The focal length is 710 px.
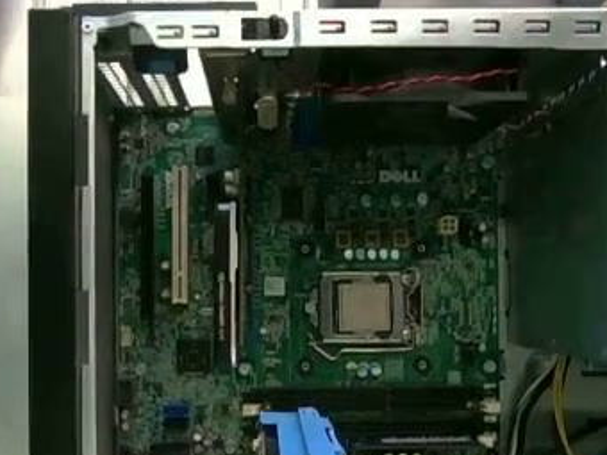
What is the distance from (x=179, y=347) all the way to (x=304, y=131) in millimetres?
156

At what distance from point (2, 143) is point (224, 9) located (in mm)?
228

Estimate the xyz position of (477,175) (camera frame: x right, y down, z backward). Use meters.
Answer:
(0.112, -0.032, -0.465)

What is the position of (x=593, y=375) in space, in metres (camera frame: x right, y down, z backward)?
(0.191, 0.098, -0.466)

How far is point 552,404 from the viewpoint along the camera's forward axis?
45.9cm

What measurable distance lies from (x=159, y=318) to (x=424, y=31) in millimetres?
241

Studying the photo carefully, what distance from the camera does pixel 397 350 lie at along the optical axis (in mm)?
449

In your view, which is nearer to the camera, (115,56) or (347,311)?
(115,56)

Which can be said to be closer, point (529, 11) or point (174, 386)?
point (529, 11)

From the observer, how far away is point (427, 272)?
0.457 meters

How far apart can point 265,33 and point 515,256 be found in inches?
9.25

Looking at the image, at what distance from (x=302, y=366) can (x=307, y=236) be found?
8.3 centimetres

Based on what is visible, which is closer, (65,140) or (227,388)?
(65,140)

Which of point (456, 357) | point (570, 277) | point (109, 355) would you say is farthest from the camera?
point (456, 357)

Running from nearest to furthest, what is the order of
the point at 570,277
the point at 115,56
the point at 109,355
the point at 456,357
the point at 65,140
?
the point at 65,140 < the point at 115,56 < the point at 570,277 < the point at 109,355 < the point at 456,357

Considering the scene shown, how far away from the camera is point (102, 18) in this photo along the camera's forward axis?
310 millimetres

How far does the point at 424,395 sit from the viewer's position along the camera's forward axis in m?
0.443

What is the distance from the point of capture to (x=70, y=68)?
0.990ft

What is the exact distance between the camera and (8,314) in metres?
0.456

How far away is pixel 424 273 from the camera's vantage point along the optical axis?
1.497ft

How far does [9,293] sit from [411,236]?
10.48 inches

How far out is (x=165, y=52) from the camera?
1.036 feet

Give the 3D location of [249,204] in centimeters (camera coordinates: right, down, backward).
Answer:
(-3.5, -1.4, -45.3)
